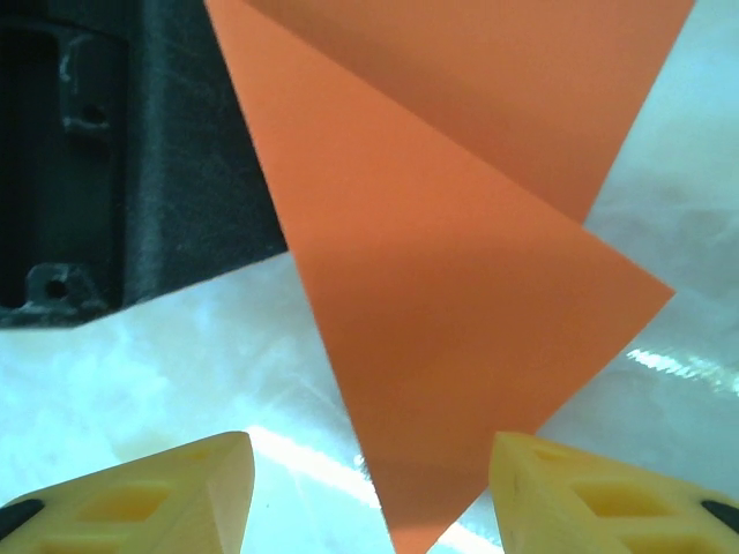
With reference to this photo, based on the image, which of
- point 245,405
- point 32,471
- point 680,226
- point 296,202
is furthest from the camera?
point 32,471

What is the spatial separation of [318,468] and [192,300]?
0.213 feet

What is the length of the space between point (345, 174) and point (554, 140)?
0.066m

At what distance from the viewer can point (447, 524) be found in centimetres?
11.1

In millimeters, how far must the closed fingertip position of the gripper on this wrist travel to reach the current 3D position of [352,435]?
35

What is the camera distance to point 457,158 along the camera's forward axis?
0.236 ft

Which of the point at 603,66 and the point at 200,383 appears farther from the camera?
the point at 200,383

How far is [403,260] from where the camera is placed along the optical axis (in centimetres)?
7.1

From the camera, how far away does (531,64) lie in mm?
105

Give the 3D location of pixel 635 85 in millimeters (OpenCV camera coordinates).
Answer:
(63, -46, 106)

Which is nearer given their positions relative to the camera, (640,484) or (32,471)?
(640,484)

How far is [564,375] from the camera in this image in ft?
0.327

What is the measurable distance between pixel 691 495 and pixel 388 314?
50 millimetres

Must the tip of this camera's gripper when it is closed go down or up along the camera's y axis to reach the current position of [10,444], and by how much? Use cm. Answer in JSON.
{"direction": "down", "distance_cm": 2.6}

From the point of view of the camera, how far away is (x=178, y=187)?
0.193 feet

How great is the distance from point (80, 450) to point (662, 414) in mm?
180

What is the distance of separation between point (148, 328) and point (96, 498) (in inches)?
3.59

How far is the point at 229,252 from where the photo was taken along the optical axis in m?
0.063

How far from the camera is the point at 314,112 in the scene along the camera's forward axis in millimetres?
61

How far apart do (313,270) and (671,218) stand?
0.287ft

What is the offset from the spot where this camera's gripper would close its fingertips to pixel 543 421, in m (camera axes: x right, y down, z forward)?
(0.040, -0.003, 0.012)

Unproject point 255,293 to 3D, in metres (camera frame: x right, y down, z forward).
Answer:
(-0.034, 0.004, 0.137)

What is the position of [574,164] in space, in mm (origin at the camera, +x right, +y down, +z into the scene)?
(49, -28, 108)

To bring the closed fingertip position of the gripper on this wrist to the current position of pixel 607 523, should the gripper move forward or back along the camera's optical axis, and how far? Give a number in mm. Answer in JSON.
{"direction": "back", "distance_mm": 35}

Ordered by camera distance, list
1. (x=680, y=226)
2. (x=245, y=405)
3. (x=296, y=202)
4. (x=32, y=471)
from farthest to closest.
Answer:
(x=32, y=471) > (x=245, y=405) > (x=680, y=226) > (x=296, y=202)

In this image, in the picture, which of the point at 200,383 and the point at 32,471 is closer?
the point at 200,383

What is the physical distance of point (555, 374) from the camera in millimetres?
99
